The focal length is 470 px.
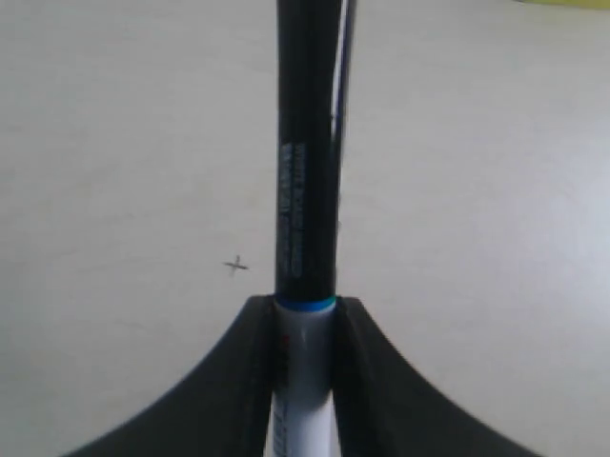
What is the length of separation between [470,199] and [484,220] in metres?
0.013

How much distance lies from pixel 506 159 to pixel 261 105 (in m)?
0.120

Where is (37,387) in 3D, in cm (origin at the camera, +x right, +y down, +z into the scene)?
(-10.0, 6.8, 17.8)

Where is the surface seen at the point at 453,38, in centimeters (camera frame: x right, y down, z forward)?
(7.0, -7.8, 22.0)

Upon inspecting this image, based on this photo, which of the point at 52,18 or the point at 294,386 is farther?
the point at 52,18

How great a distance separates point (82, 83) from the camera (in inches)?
7.12

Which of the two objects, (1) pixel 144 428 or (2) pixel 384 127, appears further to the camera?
(2) pixel 384 127

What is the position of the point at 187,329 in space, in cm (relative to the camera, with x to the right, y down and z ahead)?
(-4.7, 5.0, 19.1)

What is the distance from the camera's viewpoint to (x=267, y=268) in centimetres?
19.8

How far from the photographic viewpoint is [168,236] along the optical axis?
0.189 metres

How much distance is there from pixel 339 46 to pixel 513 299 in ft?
0.612

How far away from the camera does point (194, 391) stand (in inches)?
2.93

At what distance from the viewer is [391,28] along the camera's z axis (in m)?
0.212

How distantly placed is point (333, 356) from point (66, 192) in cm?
12.8

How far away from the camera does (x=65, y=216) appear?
0.590 feet

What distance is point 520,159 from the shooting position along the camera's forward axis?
0.750 feet

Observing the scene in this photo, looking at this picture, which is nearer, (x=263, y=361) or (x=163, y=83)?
(x=263, y=361)

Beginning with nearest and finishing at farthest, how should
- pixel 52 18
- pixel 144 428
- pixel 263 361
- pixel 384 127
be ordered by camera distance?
pixel 144 428 → pixel 263 361 → pixel 52 18 → pixel 384 127

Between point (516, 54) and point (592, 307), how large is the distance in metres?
0.132

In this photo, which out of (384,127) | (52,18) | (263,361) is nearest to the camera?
(263,361)

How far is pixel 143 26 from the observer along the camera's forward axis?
186 millimetres

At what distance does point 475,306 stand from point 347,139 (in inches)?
3.92

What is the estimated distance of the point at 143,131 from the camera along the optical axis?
18.7 centimetres
